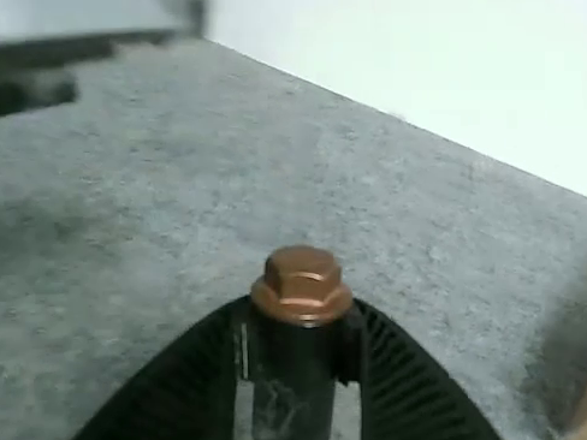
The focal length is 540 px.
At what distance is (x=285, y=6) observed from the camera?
495mm

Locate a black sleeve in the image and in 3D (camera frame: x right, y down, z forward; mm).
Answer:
[289,380], at (-1, 34, 115)

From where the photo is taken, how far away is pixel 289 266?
0.376 ft

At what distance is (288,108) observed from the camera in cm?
46.3

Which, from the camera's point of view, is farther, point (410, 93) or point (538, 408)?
point (410, 93)

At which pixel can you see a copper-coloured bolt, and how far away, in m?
[303, 283], 0.112 m

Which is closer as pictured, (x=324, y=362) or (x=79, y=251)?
(x=324, y=362)

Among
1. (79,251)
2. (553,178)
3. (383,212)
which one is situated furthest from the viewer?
(553,178)

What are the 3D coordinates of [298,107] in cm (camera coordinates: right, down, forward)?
(0.5, -9.8, 46.9)

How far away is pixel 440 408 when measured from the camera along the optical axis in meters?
0.089

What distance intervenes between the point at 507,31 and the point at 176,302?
0.318 meters

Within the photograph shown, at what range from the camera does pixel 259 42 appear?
1.731 feet

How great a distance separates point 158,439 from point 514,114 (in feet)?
1.365

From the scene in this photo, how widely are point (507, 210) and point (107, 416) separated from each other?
357mm

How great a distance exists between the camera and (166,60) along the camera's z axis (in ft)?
1.646

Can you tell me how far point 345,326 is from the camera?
0.115m

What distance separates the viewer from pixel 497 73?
423 mm

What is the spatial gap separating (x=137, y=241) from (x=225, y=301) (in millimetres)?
64

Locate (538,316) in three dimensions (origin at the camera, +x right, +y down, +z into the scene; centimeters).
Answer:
(14.0, 5.6, 30.5)
